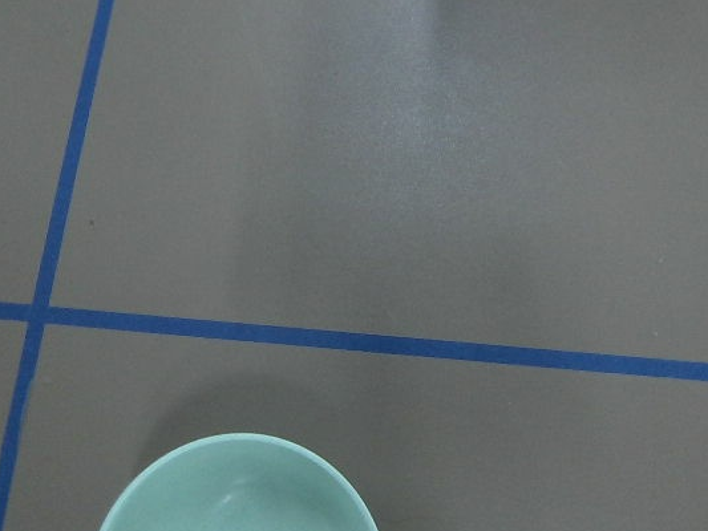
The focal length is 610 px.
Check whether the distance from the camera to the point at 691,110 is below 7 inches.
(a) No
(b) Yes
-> (a)
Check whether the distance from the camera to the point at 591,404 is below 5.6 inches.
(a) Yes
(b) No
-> (b)
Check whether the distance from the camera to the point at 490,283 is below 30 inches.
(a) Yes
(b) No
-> (a)
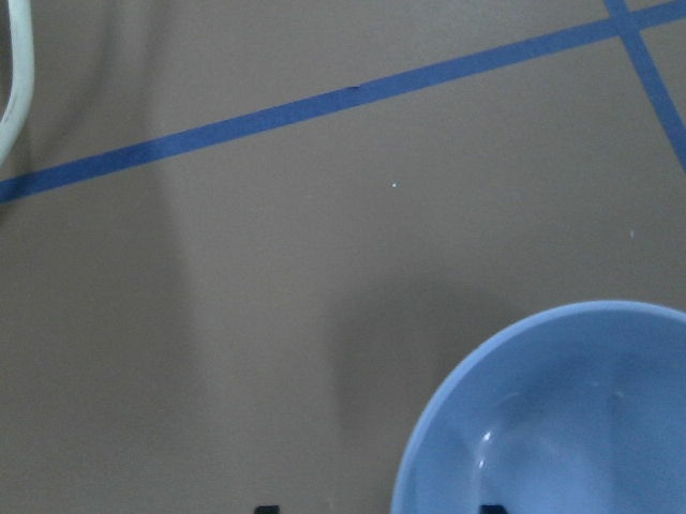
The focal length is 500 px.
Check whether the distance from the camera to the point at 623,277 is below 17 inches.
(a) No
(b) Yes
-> (b)
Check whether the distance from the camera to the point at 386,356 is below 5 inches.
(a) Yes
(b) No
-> (b)
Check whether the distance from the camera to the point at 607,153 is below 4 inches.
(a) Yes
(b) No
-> (b)
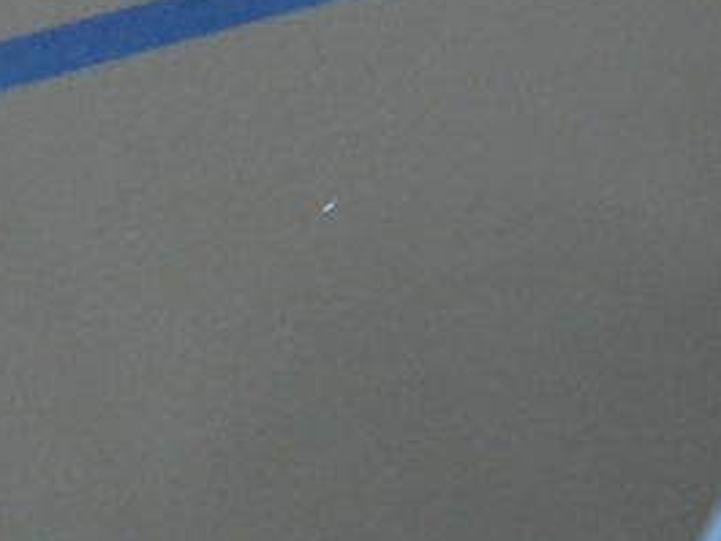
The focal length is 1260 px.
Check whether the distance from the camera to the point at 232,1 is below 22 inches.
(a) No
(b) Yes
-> (b)
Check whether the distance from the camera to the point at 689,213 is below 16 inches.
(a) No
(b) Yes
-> (b)
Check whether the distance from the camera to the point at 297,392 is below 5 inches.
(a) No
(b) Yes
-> (a)
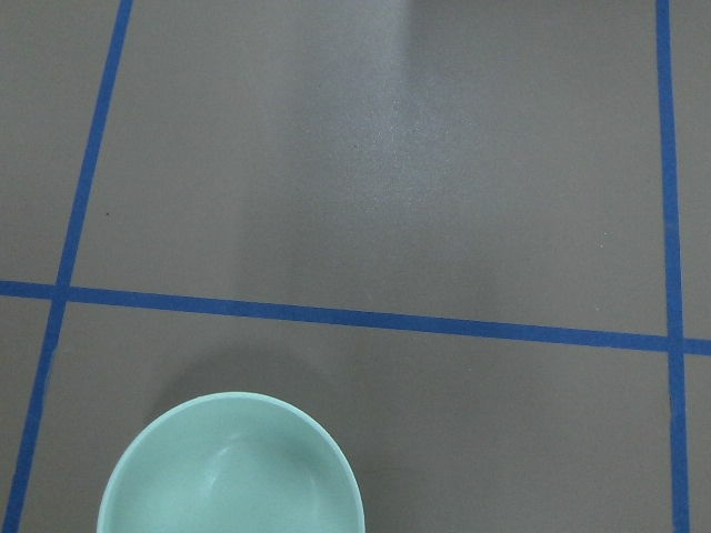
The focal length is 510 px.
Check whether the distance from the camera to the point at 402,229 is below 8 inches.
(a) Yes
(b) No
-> (b)
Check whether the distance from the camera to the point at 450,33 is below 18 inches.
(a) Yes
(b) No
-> (a)
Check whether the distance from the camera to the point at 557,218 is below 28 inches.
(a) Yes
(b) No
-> (a)
